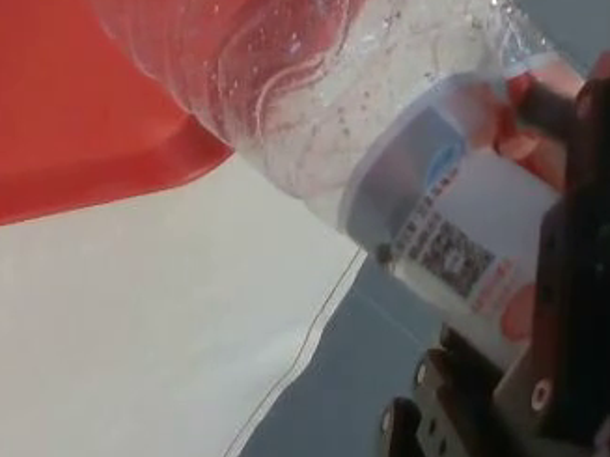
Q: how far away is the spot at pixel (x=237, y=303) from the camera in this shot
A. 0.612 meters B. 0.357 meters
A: A
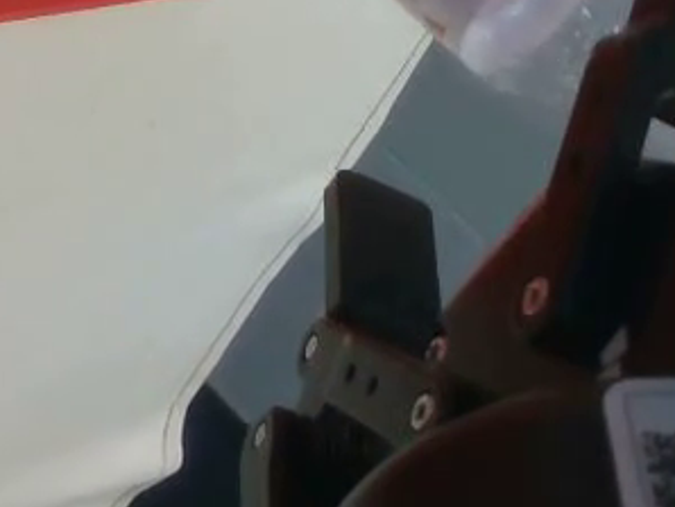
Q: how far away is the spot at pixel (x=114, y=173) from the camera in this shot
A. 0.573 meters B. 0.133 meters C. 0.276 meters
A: A
